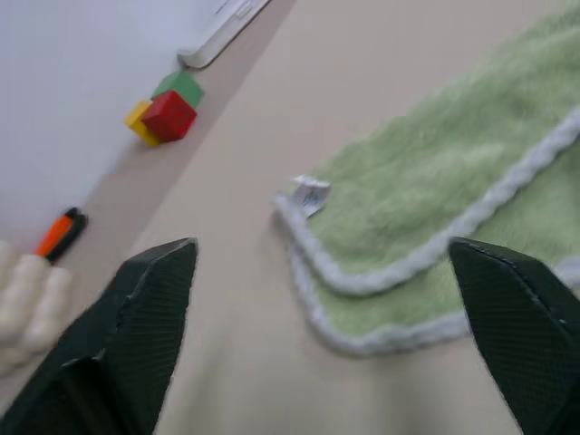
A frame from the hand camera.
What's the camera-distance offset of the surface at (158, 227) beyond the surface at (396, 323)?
171 mm.

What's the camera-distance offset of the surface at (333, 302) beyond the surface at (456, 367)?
45 mm.

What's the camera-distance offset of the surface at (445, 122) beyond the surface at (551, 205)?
52 mm.

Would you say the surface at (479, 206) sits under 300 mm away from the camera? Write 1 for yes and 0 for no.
1

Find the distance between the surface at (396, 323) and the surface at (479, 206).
62 mm.

